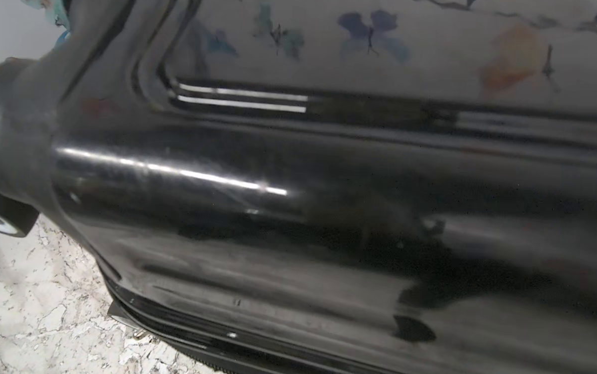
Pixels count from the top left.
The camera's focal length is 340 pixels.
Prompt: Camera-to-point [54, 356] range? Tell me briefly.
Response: Estimated at 27.0 centimeters.

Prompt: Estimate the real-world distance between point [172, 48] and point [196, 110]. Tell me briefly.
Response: roughly 2.2 centimeters

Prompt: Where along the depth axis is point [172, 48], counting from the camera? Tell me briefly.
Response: 9.0 centimeters, roughly.

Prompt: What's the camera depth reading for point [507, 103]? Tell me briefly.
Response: 8.1 centimeters, roughly.

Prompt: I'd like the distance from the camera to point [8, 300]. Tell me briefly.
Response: 30.0 centimeters or so.

